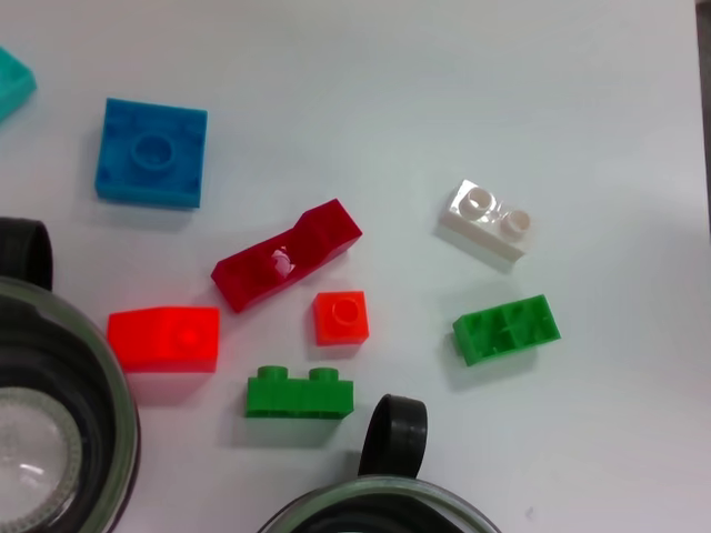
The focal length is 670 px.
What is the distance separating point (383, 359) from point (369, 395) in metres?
0.01

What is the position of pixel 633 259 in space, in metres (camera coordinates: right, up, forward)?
(0.107, 0.004, 0.256)

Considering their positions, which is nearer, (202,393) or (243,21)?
(202,393)

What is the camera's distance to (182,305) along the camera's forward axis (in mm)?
214

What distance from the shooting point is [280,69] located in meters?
0.25

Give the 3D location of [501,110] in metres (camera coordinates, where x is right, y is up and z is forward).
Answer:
(0.060, 0.063, 0.267)

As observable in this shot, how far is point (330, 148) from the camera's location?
245 mm

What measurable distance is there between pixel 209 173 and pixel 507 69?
0.421 feet

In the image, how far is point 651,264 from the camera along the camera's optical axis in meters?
0.26

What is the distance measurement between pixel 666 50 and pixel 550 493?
196 millimetres

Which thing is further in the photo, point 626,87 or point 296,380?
point 626,87

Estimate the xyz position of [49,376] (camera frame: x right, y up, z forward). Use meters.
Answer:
(-0.084, -0.030, 0.193)

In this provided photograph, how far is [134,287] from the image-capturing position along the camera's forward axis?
0.21 meters

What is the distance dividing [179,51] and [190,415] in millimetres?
130

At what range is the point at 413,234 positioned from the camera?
24.0 centimetres

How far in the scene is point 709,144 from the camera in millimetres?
288

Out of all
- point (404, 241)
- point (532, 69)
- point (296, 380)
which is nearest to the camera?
point (296, 380)

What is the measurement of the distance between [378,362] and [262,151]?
84 millimetres

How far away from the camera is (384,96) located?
0.26m

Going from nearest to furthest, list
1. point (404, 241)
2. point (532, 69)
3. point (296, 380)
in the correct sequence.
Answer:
1. point (296, 380)
2. point (404, 241)
3. point (532, 69)

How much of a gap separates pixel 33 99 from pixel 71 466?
120 millimetres

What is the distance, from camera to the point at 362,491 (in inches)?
6.63
